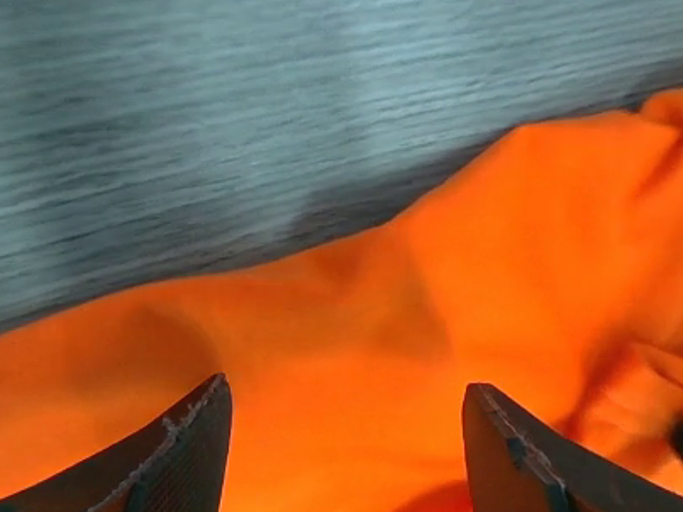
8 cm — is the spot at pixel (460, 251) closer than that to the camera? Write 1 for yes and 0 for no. 0
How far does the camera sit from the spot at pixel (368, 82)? 14.4 cm
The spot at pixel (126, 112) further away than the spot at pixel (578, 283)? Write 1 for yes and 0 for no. 0
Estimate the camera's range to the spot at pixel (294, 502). 17.1 cm
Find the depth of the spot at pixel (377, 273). 15.1 cm
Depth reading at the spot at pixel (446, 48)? 14.9 cm
